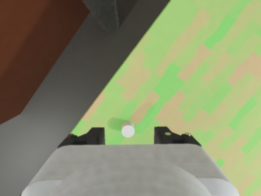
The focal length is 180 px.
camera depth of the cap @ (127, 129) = 343 millimetres
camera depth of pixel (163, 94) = 356 millimetres
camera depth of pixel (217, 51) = 342 millimetres
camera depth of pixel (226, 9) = 326 millimetres
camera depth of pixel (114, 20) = 667 millimetres
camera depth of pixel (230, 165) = 397 millimetres
